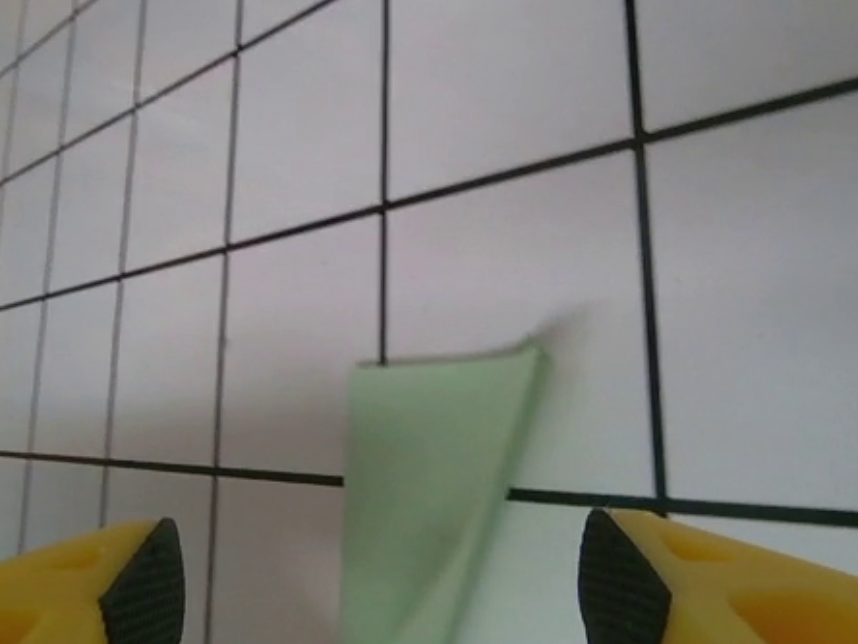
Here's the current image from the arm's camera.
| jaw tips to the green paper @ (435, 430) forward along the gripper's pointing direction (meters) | 0.136 |
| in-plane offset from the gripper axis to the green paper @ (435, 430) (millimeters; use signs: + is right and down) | (+21, +86) |
